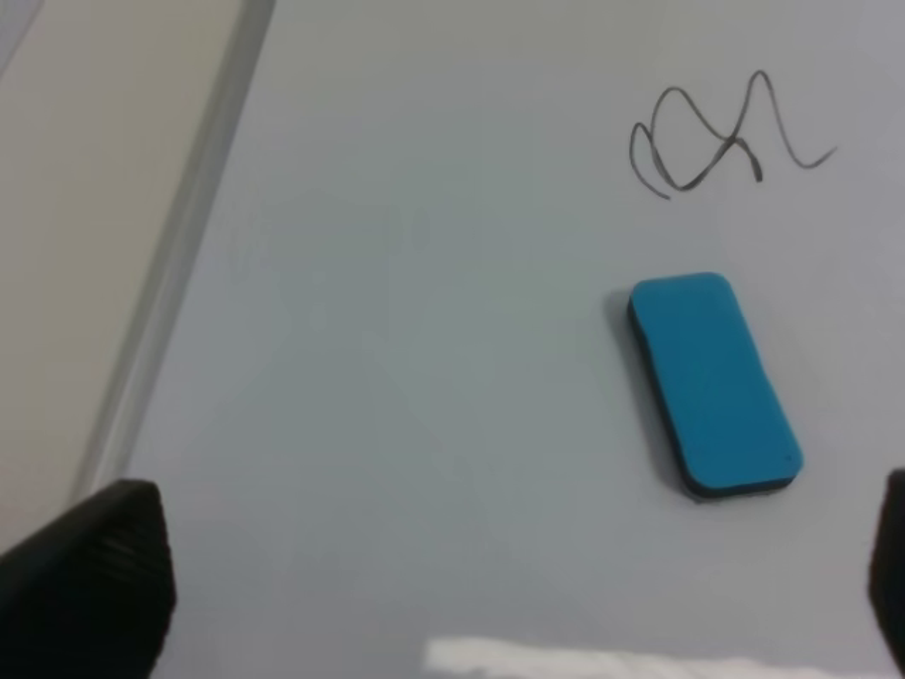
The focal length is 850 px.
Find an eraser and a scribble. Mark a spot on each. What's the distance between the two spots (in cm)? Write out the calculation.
Eraser: pixel (714, 384), depth ≈ 34.2 cm
Scribble: pixel (721, 137), depth ≈ 42.4 cm
Difference in the image plane ≈ 12.0 cm
Depth difference = 42.4 - 34.2 = 8.2 cm
Total distance = sqrt(difference in the image plane^2 + depth difference^2) = sqrt(12.0^2 + 8.2^2) = 14.5 cm
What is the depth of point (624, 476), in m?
0.336
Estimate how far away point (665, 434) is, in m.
0.343
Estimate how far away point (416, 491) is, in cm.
33.3
